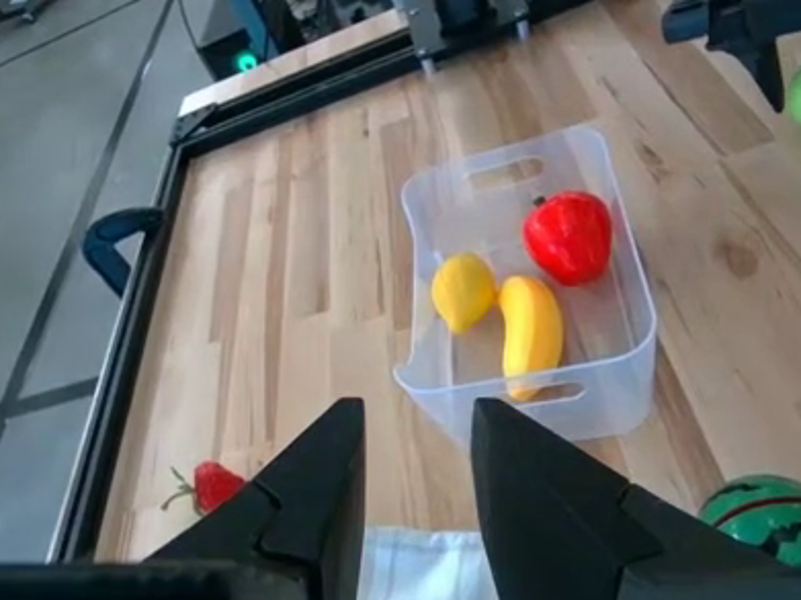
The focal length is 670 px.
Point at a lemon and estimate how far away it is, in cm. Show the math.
Position in the image: (464, 289)
Edges: (443, 260), (482, 318)
Size in the image = √((482 − 443)² + (318 − 260)²) = 70 px
Actual size ≈ 5.0 cm
Distance = focal length × actual size / size in the image = 670 × 5.0 / 70 = 47.9 cm
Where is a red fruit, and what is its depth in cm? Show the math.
Position in the image: (570, 236)
Edges: (567, 191), (567, 285)
Size in the image = 285 − 191 = 94 px
Actual size ≈ 6.4 cm
Distance = focal length × actual size / size in the image = 670 × 6.4 / 94 = 45.6 cm
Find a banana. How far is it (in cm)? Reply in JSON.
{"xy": [531, 332], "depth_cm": 42.1}
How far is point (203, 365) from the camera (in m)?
0.573
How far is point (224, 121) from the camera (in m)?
0.860
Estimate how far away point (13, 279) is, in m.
2.934
